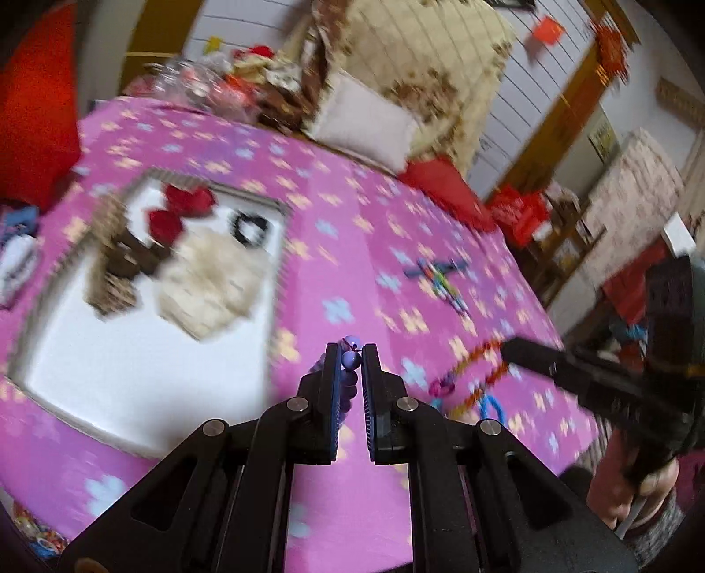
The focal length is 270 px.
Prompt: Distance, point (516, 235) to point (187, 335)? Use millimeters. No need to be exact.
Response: 1459

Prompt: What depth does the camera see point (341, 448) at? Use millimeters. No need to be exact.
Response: 209

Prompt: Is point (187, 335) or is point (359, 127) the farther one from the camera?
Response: point (359, 127)

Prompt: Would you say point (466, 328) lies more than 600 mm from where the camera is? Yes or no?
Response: no

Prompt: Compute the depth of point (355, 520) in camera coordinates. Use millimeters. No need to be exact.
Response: 164

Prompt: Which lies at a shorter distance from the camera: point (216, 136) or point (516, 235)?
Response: point (216, 136)

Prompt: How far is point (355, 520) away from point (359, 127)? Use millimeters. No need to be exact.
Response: 1076

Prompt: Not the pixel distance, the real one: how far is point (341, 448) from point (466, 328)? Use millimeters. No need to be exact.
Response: 311

